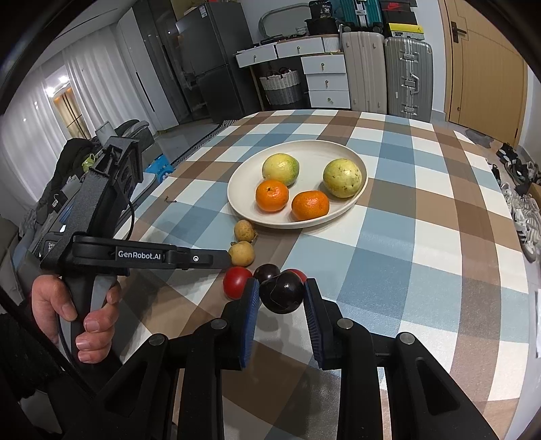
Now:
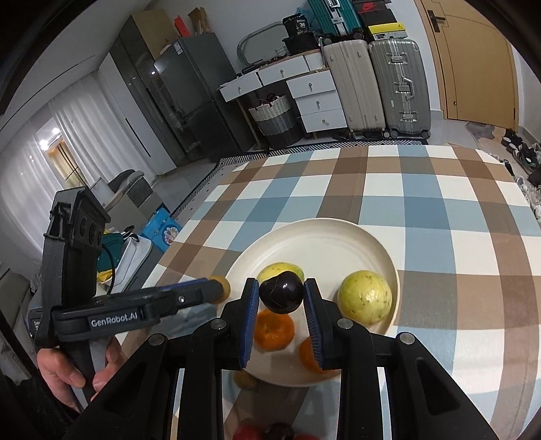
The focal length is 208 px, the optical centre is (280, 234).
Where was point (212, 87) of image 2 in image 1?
[228, 52]
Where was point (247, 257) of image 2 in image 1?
[256, 159]
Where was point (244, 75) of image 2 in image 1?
[262, 46]
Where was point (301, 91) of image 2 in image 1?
[313, 69]
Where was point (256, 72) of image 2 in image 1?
[274, 44]
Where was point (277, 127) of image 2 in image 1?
[284, 98]
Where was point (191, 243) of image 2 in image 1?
[204, 160]
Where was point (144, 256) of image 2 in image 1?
[146, 186]
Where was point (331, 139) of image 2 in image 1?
hidden
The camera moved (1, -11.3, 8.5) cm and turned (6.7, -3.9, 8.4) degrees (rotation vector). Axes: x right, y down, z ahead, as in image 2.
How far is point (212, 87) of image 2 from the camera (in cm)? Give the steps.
In image 1: (228, 52)
Lens distortion: too large to triangulate
Depth by eye ≈ 170.5 cm
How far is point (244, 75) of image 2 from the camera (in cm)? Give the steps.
In image 1: (262, 46)
Lens distortion: too large to triangulate
Depth by eye ≈ 143.3 cm
